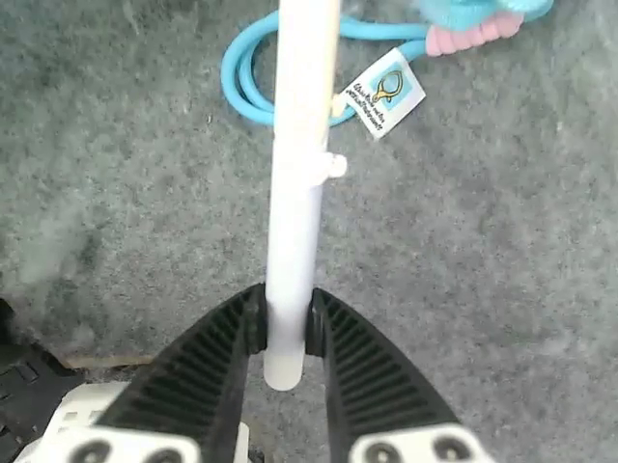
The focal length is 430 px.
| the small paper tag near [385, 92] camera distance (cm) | 19 |
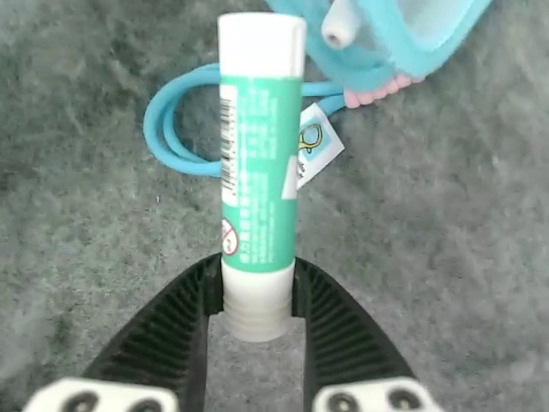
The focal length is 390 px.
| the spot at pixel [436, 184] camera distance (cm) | 19 |
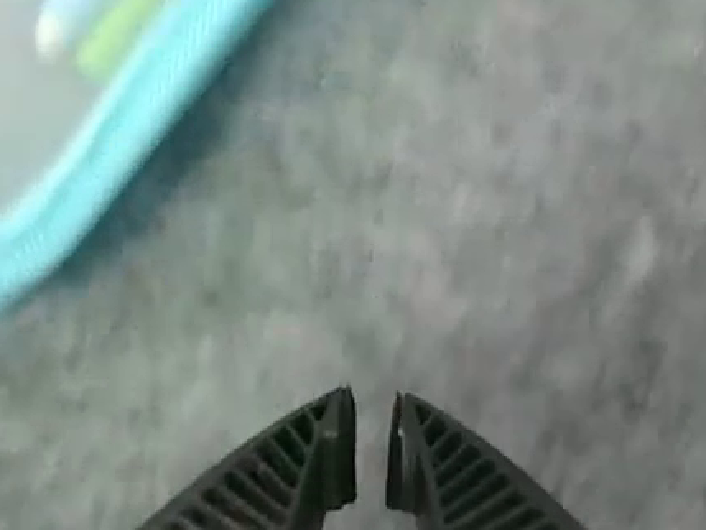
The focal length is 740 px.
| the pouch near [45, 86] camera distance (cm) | 16 |
